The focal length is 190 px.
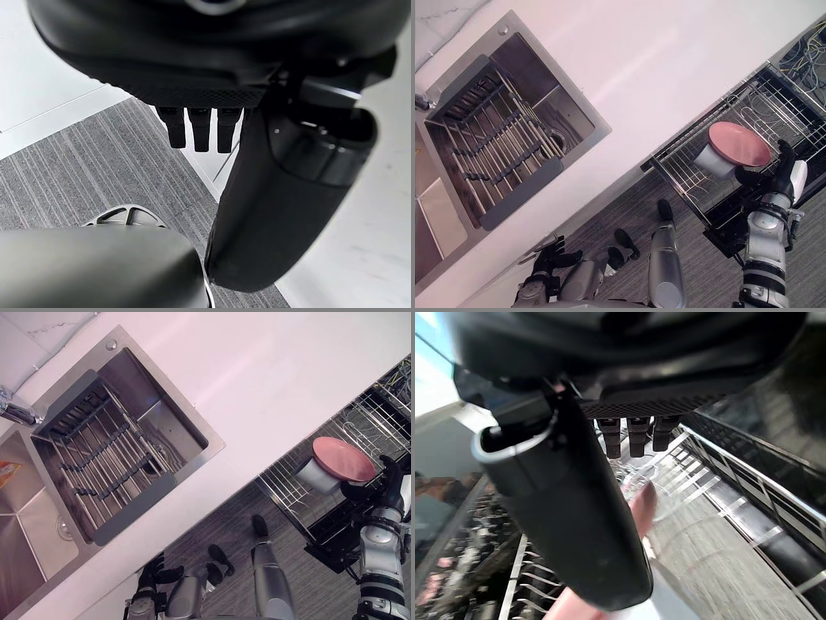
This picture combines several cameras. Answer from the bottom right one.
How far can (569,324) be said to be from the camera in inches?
1.54

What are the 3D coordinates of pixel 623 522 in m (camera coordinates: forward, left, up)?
(0.068, 0.000, -0.019)

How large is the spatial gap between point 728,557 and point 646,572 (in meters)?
0.18

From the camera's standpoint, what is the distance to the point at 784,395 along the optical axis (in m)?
0.16

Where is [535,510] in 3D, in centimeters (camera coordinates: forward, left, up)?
(5.3, 2.4, -1.2)

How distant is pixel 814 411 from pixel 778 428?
2.5 centimetres

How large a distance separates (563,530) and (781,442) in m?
0.18

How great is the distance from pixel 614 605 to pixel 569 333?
0.316ft

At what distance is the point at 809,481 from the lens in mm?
139

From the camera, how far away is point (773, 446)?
16.1 cm

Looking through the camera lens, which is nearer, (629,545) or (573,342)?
(573,342)

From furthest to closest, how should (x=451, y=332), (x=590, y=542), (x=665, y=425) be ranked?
(x=665, y=425) → (x=590, y=542) → (x=451, y=332)

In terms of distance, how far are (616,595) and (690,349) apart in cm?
8.8

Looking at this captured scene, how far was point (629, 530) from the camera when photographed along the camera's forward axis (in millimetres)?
72

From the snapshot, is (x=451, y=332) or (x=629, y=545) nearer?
(x=451, y=332)

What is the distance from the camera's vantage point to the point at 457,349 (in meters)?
0.04

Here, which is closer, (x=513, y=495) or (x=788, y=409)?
(x=513, y=495)

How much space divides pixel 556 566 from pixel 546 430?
1.83 inches

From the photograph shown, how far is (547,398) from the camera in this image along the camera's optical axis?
48mm

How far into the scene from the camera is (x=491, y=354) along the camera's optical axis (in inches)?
1.63

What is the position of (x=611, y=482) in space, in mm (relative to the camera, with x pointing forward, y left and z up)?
(65, 4, -5)

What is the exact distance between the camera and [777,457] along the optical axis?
158mm

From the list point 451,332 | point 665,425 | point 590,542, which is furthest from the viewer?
point 665,425
